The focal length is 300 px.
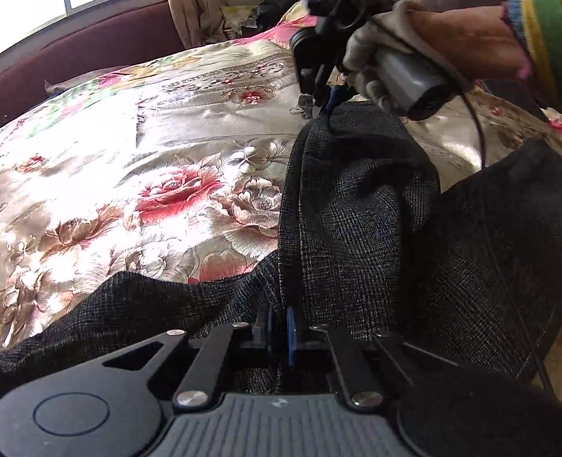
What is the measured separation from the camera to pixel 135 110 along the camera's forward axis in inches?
19.01

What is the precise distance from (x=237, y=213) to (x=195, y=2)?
198.9cm

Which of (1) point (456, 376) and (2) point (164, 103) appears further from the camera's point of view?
(2) point (164, 103)

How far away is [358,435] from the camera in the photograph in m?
0.046

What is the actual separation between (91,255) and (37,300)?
6.9cm

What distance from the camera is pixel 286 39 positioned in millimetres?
726

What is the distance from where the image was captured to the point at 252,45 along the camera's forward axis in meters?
0.788

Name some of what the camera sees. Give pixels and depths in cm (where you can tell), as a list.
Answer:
- floral bedspread (124, 171): 32.9 cm
- black cable (480, 135)
- dark red headboard (76, 51): 130.5 cm

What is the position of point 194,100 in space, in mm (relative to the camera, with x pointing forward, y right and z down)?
(488, -154, -231)

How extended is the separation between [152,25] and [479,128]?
1.944 m

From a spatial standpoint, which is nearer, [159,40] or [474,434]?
[474,434]

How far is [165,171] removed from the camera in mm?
319

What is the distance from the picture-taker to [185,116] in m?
0.436

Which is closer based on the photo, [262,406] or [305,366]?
[262,406]

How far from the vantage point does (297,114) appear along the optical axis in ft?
1.382

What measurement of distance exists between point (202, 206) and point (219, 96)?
314 millimetres

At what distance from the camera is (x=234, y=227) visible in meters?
0.248

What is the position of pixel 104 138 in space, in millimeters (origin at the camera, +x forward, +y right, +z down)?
(409, -286, -148)
